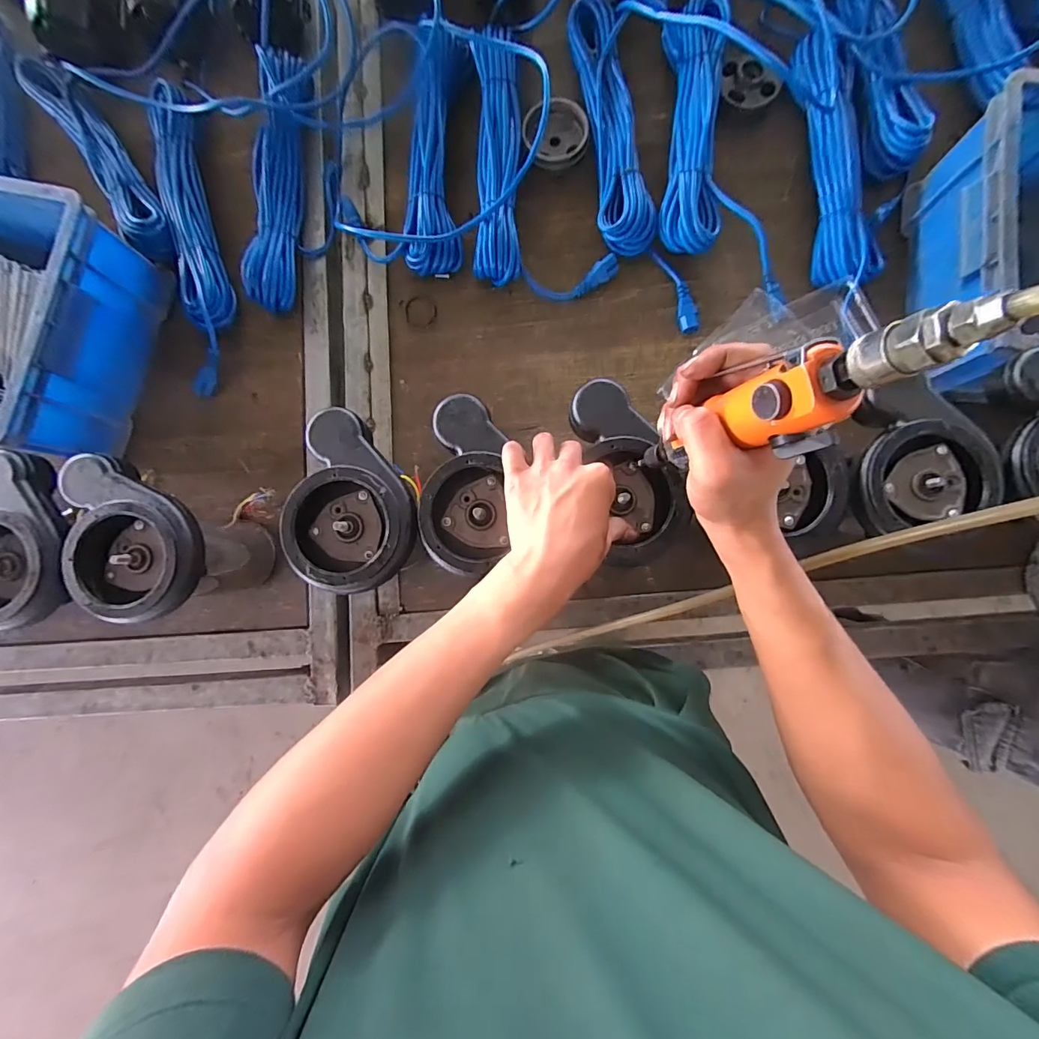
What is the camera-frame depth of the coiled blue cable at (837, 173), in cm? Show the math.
Opposite edges: (821, 29), (844, 283)
True span parallel to the image plane ~ 32.9 cm
Span in the image = sqrt((844 - 821)**2 + (283 - 29)**2) = 255 px
Focal length ~ 450 px
Depth = focal length * true span / span in the image = 450 * 32.9 / 255 = 58.1 cm
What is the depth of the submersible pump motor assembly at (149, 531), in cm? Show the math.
Opposite edges: (57, 473), (271, 572)
True span parallel to the image plane ~ 26.9 cm
Span in the image = sqrt((271 - 57)**2 + (572 - 473)**2) = 236 px
Depth = focal length * true span / span in the image = 450 * 26.9 / 236 = 51.3 cm
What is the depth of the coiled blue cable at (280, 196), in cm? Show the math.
Opposite edges: (287, 52), (267, 311)
True span parallel to the image plane ~ 35.1 cm
Span in the image = sqrt((287 - 267)**2 + (311 - 52)**2) = 260 px
Depth = focal length * true span / span in the image = 450 * 35.1 / 260 = 60.8 cm
